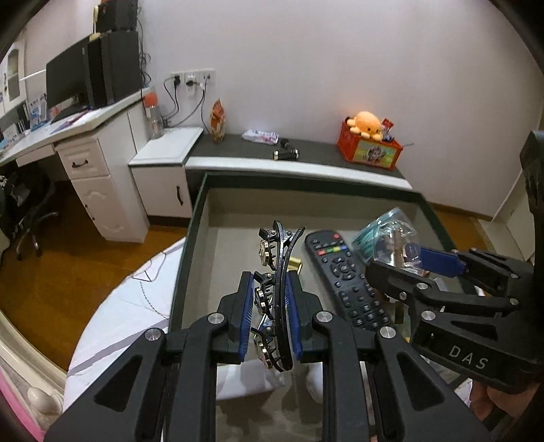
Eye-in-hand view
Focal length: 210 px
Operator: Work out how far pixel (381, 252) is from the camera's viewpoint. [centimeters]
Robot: 15.8 centimeters, roughly.
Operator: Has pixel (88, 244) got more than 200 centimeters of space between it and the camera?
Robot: no
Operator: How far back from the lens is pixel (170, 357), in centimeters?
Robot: Somewhere near 6.2 centimeters.
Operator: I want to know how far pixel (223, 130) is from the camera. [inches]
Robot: I'd say 41.1 inches.
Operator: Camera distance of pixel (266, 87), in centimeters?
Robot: Pixel (266, 87) sits about 93.6 centimeters away.
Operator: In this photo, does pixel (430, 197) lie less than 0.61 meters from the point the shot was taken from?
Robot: no
